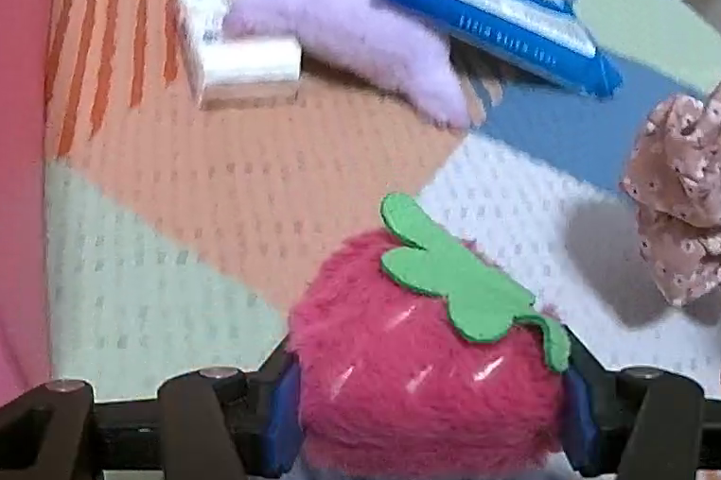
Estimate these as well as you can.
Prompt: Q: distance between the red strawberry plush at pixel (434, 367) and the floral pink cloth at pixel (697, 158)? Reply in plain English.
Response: About 9.7 cm apart.

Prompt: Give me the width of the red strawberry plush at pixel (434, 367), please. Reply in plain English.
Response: Around 5.4 cm, I'd say.

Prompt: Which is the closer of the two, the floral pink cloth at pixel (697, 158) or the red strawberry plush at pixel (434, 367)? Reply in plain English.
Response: Pretty sure it's the red strawberry plush.

